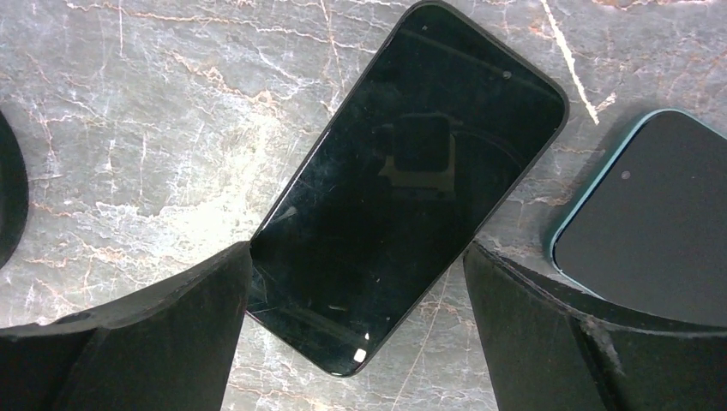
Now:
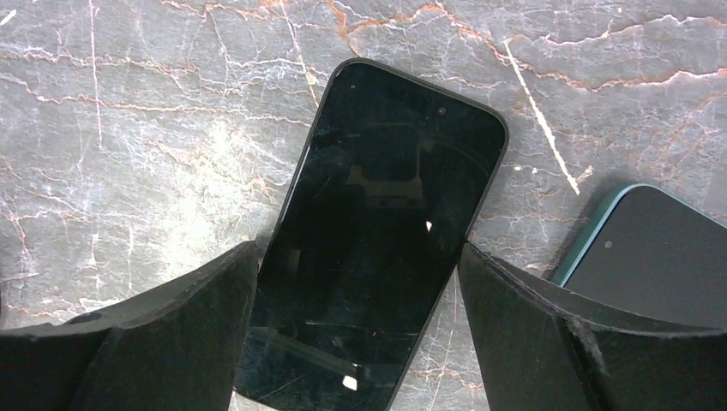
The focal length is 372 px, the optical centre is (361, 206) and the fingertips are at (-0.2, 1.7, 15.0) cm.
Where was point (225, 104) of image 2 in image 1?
[238, 16]
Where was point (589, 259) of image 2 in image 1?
[602, 191]
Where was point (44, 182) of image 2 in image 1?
[70, 87]
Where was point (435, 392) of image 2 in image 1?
[429, 327]
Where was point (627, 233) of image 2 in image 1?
[648, 163]
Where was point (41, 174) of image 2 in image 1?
[68, 79]
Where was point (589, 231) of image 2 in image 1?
[605, 161]
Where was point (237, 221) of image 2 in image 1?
[242, 133]
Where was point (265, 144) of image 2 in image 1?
[273, 56]
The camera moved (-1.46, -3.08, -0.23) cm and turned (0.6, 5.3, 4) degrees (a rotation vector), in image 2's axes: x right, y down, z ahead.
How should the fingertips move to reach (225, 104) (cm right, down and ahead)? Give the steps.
In image 1: (238, 16)
Lens distortion: small
With the camera's turn undone = (238, 16) rotated by (-0.6, -5.3, -4) degrees = (186, 24)
Shift in y = 24 - 104 = -80 px
Pixels from centre = 24 - 206 = -182 px
Depth = (focal length * move down - pixels from centre * move ahead) / shift = (372 * (-3.08) - (-182) * (-0.23)) / (-80) = (-1145.76 - 41.86) / (-80) = -1187.62 / (-80) = 14.8 cm
Right of the camera = (x - centre x) * depth / focal length = (225 - 361) * 14.8 / 372 = -5.4 cm
Down from the camera = (y - centre y) * depth / focal length = (104 - 206) * 14.8 / 372 = -4.1 cm
Offset = (right, down, depth) - fingertips = (-5.4, -4.1, 14.8) - (-0.2, 1.7, 15.0) = (-5.2, -5.8, -0.2) cm
Is that point where the fingertips would close? no
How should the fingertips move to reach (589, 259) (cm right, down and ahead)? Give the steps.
In image 1: (602, 191)
Lens distortion: small
With the camera's turn undone = (602, 191) rotated by (-0.6, -5.3, -4) degrees = (554, 181)
Shift in y = 181 - 259 = -78 px
Pixels from centre = 181 - 206 = -25 px
Depth = (focal length * move down - pixels from centre * move ahead) / shift = (372 * (-3.08) - (-25) * (-0.23)) / (-78) = (-1145.76 - 5.75) / (-78) = -1151.51 / (-78) = 14.8 cm
Right of the camera = (x - centre x) * depth / focal length = (589 - 361) * 14.8 / 372 = 9.1 cm
Down from the camera = (y - centre y) * depth / focal length = (259 - 206) * 14.8 / 372 = 2.1 cm
Offset = (right, down, depth) - fingertips = (9.1, 2.1, 14.8) - (-0.2, 1.7, 15.0) = (9.3, 0.4, -0.2) cm
Is that point where the fingertips would close? no
